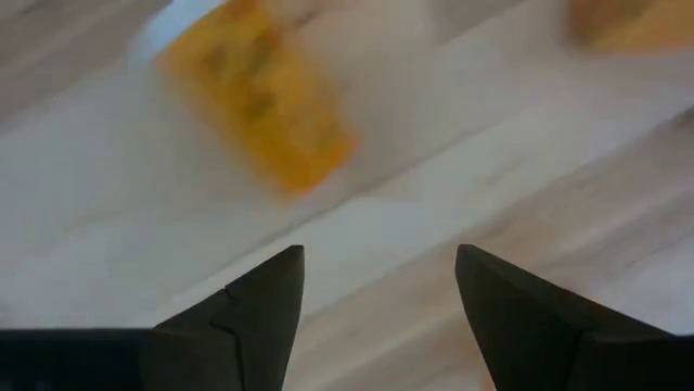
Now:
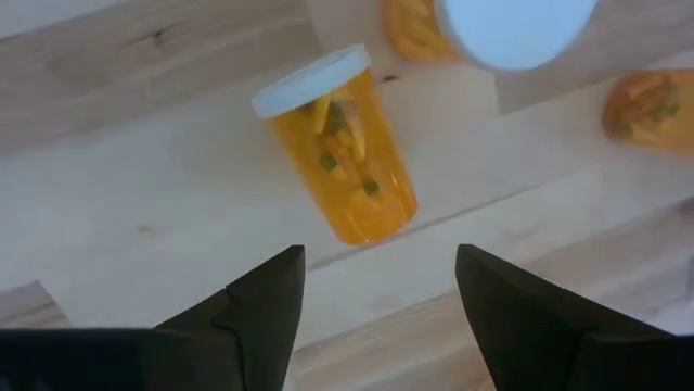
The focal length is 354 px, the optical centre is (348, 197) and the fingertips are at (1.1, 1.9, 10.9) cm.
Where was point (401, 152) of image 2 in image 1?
[341, 101]
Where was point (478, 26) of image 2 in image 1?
out of view
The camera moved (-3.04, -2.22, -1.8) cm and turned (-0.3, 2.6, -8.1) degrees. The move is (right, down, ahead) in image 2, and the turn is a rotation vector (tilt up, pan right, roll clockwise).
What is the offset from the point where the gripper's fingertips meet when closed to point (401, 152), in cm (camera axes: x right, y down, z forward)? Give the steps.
Match in image 1: (341, 101)
Lens distortion: small
Without the rotation = (341, 101) rotated by (0.3, -2.6, 8.1) degrees = (339, 98)
Shift in x = 339 - 401 = -62 px
Pixels from centre = 339 - 348 = -9 px
Depth = (focal length * move right - pixels from centre * move ahead) / shift = (354 * (-3.04) - (-9) * (-1.8)) / (-62) = (-1076.16 - 16.2) / (-62) = -1092.36 / (-62) = 17.6 cm
Right of the camera = (x - centre x) * depth / focal length = (401 - 348) * 17.6 / 354 = 2.6 cm
Down from the camera = (y - centre y) * depth / focal length = (152 - 197) * 17.6 / 354 = -2.2 cm
Offset = (right, down, depth) - fingertips = (2.6, -2.2, 17.6) - (1.1, 1.9, 10.9) = (1.5, -4.1, 6.7) cm
Would the fingertips close on that exact spot? no
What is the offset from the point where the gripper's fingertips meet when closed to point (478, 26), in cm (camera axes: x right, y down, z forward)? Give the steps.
Match in image 1: out of view, so can't triangulate
Depth ≈ 9.1 cm
Right of the camera = (x - centre x) * depth / focal length = (478 - 348) * 9.1 / 354 = 3.3 cm
Down from the camera = (y - centre y) * depth / focal length = (26 - 197) * 9.1 / 354 = -4.4 cm
Offset = (right, down, depth) - fingertips = (3.3, -4.4, 9.1) - (1.1, 1.9, 10.9) = (2.2, -6.3, -1.8) cm
Would the fingertips close on that exact spot? no
